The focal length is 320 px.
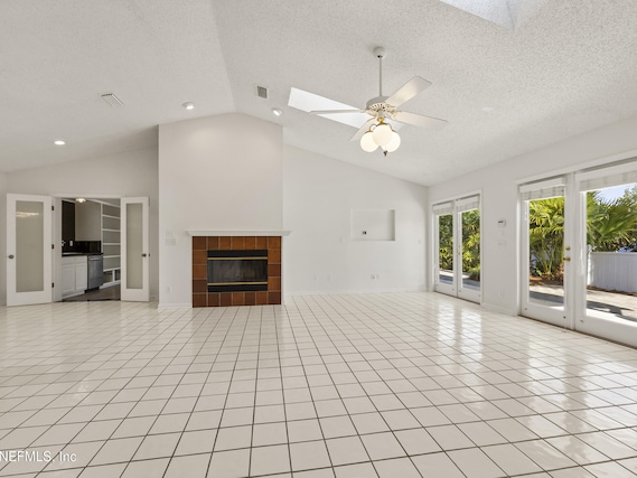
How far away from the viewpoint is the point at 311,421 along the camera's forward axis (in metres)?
2.12

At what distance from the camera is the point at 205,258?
580cm

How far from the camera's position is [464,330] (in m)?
4.30

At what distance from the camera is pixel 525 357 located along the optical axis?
10.9ft

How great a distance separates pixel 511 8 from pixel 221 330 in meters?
4.58

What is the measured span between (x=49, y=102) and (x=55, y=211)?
3.10 metres

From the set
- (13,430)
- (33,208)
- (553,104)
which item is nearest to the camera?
(13,430)

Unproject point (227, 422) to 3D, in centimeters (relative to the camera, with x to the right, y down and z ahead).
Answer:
(-60, 121, 210)

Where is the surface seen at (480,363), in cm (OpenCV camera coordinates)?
(157, 121, 314)

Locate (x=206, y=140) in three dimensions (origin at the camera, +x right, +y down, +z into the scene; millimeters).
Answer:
(-2078, -1824, 5877)

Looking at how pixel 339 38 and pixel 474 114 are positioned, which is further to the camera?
pixel 474 114

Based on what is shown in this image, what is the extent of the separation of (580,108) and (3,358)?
664 cm

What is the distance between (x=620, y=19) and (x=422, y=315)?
4.04m

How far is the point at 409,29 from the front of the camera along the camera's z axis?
2912 mm

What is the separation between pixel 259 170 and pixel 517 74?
420 cm

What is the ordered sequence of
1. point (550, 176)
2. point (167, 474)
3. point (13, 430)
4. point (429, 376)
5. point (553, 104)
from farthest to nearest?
point (550, 176), point (553, 104), point (429, 376), point (13, 430), point (167, 474)

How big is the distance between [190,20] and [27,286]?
5.90 m

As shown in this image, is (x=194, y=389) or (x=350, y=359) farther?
(x=350, y=359)

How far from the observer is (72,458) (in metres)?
1.73

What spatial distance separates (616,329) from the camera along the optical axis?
3.80 metres

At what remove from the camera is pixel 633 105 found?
3.32 meters

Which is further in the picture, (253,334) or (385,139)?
(253,334)

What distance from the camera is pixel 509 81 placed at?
3347mm
